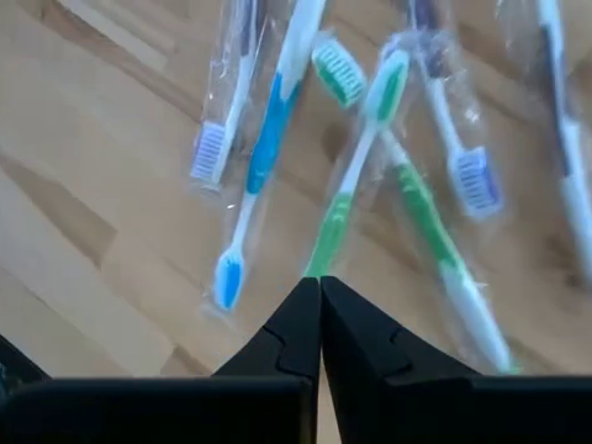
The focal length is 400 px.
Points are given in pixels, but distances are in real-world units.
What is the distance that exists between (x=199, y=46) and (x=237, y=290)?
12.8cm

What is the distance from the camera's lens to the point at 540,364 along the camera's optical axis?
7.38 inches

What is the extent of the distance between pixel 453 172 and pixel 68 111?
0.21m

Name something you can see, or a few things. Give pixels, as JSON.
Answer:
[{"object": "clear-wrapped toothbrushes", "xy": [357, 185]}]

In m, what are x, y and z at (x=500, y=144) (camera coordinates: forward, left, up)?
(0.173, -0.087, 0.033)

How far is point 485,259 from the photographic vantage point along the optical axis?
185mm

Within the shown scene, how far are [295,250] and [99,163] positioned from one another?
0.416ft

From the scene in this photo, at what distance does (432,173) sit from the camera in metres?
0.18

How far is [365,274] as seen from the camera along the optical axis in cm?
20.1

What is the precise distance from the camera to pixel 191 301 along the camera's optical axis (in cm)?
23.2

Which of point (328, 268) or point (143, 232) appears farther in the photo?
point (143, 232)

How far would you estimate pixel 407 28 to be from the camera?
17.4 centimetres

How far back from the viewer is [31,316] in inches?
10.61

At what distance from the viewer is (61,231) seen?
248 millimetres

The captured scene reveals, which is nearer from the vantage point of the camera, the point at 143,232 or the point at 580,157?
the point at 580,157

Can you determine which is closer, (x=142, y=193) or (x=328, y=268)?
(x=328, y=268)

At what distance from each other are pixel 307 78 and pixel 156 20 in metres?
0.09

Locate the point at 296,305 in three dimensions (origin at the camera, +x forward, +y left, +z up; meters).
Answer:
(0.084, 0.000, -0.017)
